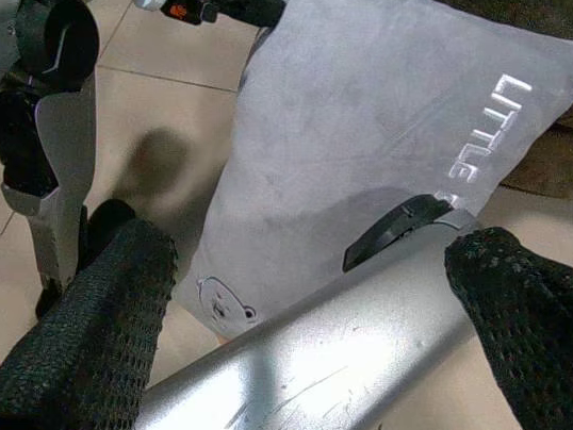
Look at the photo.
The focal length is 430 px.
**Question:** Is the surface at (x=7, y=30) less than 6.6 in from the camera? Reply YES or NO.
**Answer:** NO

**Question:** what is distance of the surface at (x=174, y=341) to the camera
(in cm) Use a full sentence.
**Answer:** The surface at (x=174, y=341) appears at a camera distance of 53.2 cm.

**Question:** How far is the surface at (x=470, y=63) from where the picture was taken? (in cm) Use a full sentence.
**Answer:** In camera coordinates, the surface at (x=470, y=63) has a depth of 27.1 cm.

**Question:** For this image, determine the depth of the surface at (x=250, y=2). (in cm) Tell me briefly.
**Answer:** The surface at (x=250, y=2) sits 30.8 cm from the camera.

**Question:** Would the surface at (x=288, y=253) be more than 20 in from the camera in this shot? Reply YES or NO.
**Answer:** NO

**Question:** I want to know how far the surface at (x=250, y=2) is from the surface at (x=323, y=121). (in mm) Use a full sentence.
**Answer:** The segment joining the surface at (x=250, y=2) and the surface at (x=323, y=121) has a length of 100 mm.

